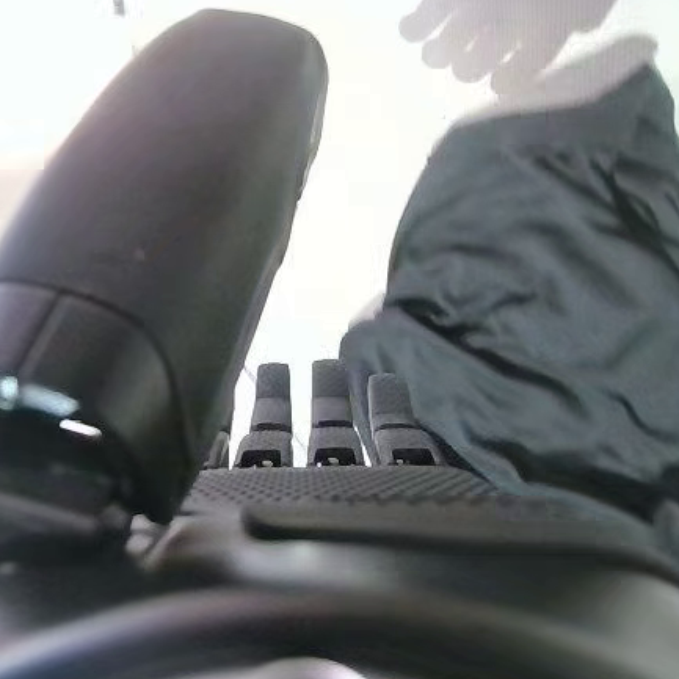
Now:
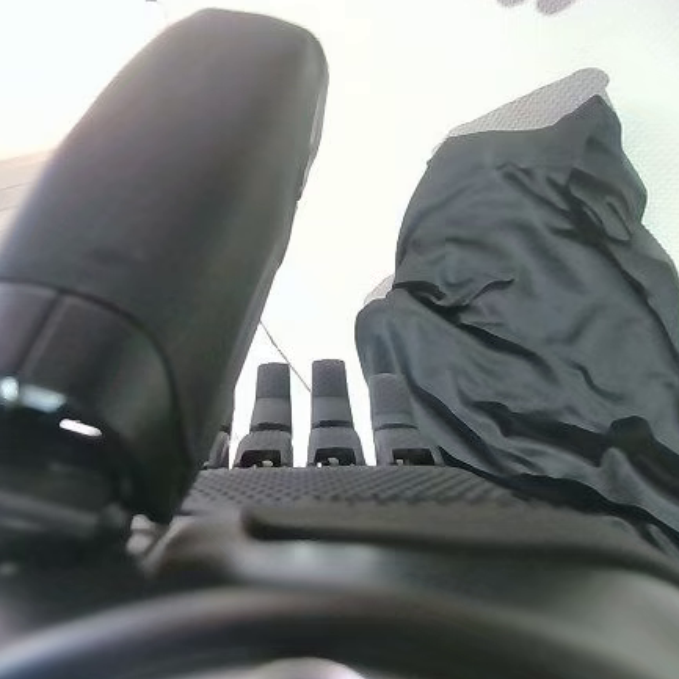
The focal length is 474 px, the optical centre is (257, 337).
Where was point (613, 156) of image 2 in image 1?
[667, 138]
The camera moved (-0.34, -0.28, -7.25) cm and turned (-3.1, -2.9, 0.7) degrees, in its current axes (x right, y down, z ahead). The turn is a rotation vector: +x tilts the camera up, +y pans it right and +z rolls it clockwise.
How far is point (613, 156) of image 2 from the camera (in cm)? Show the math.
Match in image 1: (667, 138)
Lens distortion: small
With the camera's turn undone = (667, 138) rotated by (3.1, 2.9, -0.7) degrees = (720, 91)
Parallax in x = 720 - 613 = 107 px
Pixels from centre = 720 - 257 = 463 px
Depth = (focal length * move right - pixels from centre * move ahead) / parallax = (474 * (-0.34) - 463 * (-7.25)) / 107 = (-161.16 - (-3356.75)) / 107 = 3195.59 / 107 = 29.9 cm
